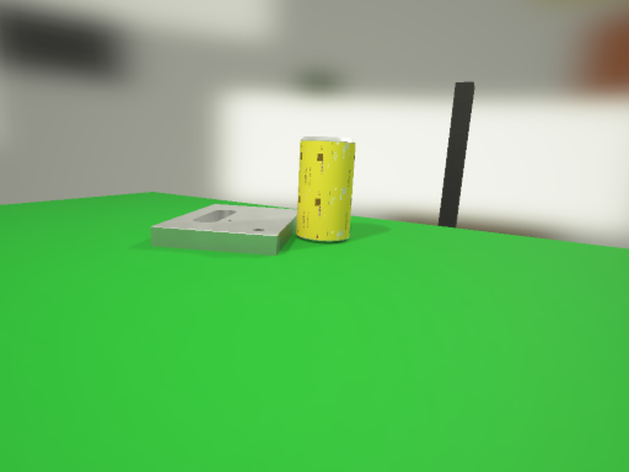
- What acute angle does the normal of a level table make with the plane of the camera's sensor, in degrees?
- Approximately 12°.
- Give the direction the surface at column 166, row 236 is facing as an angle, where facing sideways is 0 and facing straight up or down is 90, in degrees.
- Approximately 0°.
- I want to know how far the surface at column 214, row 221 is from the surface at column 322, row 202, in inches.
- Approximately 6.4 in.
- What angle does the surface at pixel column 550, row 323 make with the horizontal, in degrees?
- Approximately 0°.
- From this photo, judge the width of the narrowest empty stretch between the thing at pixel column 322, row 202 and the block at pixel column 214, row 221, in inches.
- Approximately 0.2 in.
